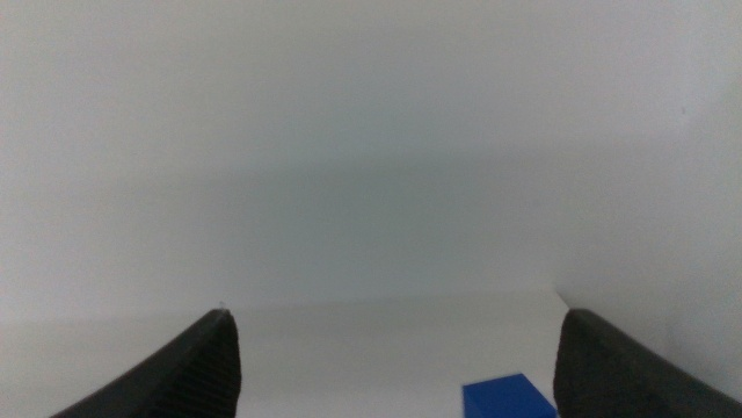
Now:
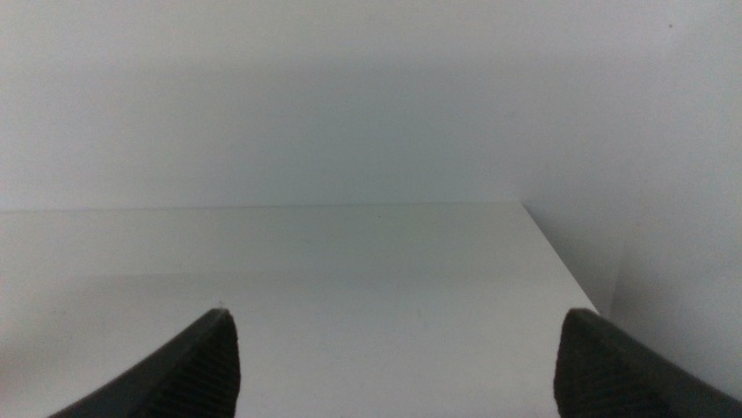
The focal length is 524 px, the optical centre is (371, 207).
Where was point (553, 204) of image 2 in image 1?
[589, 288]
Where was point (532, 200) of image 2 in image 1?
[567, 285]
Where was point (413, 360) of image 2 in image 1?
out of view
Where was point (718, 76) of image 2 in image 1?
[736, 152]
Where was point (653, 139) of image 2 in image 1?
[681, 217]
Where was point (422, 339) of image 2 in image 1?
out of view
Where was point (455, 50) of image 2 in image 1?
[473, 147]
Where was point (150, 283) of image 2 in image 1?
hidden
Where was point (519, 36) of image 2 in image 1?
[534, 129]
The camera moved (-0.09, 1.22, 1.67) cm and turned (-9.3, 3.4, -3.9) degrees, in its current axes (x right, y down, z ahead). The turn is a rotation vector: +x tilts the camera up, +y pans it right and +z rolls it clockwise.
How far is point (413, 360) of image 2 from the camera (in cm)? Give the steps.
Same point in image 1: out of view, so can't triangulate
Estimated depth ≈ 40.2 cm
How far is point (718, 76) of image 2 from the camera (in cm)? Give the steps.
Same point in image 1: (736, 152)
Lens distortion: small
Without the rotation = (736, 152) rotated by (9.3, -3.4, 3.9) degrees = (706, 92)
Disparity in y = 92 - 76 = 16 px
Pixels from centre = 92 - 207 = -115 px
Depth = (focal length × move down - pixels from centre × move ahead) / disparity = (524 × 1.22 - (-115) × 1.67) / 16 = (639.28 - (-192.05)) / 16 = 831.33 / 16 = 52.0 cm
